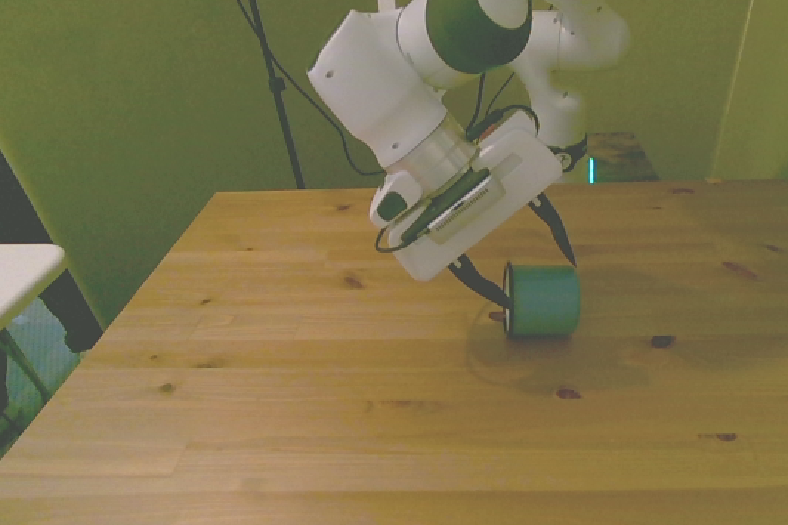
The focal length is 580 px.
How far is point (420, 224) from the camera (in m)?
0.606
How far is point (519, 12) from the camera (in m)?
0.510
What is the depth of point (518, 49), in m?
0.528
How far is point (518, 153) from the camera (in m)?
0.581
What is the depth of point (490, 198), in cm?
59.7
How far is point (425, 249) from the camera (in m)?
0.614
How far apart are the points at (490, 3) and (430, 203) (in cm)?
20.2
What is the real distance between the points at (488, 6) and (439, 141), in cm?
12.9
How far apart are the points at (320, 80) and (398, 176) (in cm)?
11.3
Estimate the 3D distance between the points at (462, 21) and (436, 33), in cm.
3.0
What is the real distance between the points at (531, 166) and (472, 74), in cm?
10.8
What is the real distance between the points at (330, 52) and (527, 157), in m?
0.211
